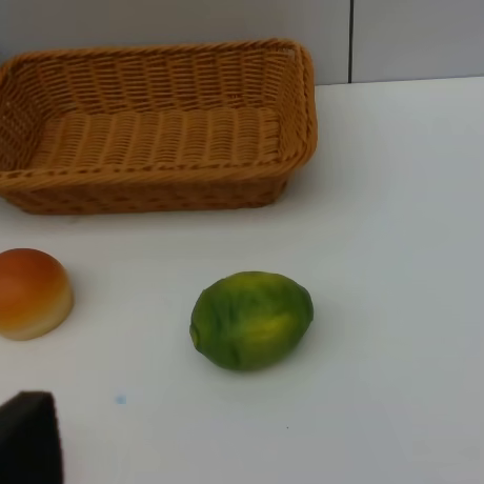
Side to side, the width of the green fruit at <251, 320> is about 79mm.
The direct distance between the green fruit at <251, 320> and the red-yellow fruit at <22, 293> works out to 164mm.
Seen from the camera, of the red-yellow fruit at <22, 293> and the orange-tan basket the further one is the orange-tan basket.
